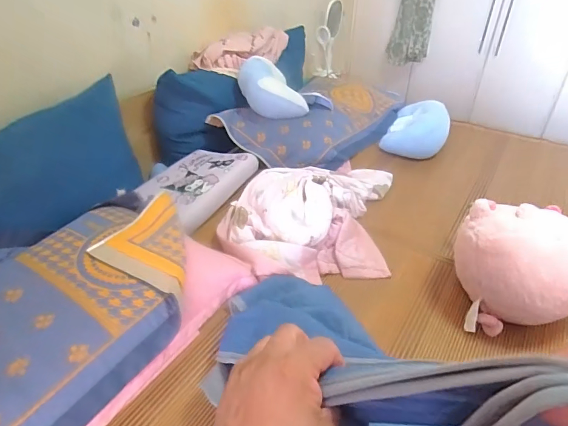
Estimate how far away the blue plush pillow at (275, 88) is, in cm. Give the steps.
Edges: (246, 59), (298, 117)
True size ≈ 27.6 cm
Apparent size = √((298 - 246)² + (117 - 59)²) = 78 px
Focal length ≈ 410 px
Depth = focal length · true size / apparent size = 410 · 27.6 / 78 = 145.1 cm
